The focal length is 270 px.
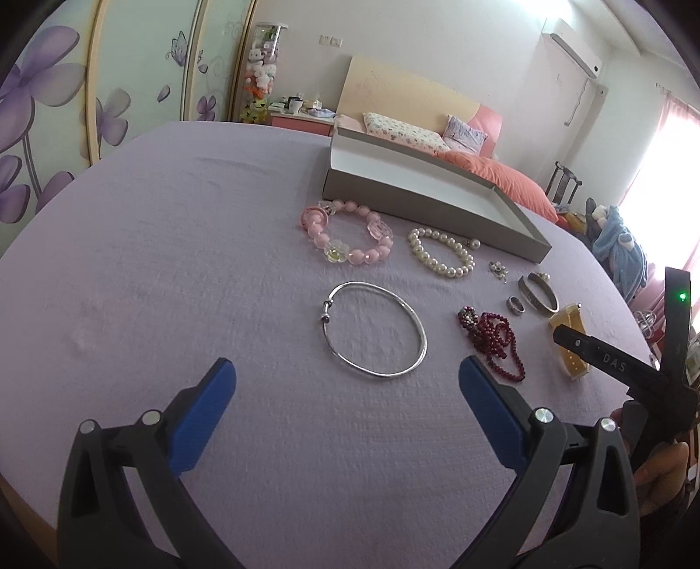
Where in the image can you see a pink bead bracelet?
[363, 258]

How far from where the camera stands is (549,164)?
221.1 cm

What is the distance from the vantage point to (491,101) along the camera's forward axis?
1.796 m

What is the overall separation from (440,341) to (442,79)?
2455 millimetres

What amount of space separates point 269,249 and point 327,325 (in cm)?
7.6

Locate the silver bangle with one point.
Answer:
(423, 337)

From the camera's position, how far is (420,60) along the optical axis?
1571 mm

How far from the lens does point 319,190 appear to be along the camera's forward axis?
279 millimetres

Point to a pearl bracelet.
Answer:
[433, 264]

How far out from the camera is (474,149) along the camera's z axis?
77.38 inches

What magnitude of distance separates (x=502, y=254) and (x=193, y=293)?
1.113 ft

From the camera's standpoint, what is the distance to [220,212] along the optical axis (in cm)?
21.1

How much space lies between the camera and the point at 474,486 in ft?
0.353

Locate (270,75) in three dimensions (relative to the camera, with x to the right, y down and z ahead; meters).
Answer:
(-0.589, -1.581, 1.495)

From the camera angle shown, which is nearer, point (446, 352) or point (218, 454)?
point (218, 454)

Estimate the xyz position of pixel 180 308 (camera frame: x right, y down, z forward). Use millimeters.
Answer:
(-101, 14, 139)

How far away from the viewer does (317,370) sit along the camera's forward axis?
140mm

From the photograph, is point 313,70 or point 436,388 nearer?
point 436,388

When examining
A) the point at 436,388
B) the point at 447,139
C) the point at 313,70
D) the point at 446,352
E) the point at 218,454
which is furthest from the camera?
the point at 447,139

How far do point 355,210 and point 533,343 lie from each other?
216 millimetres
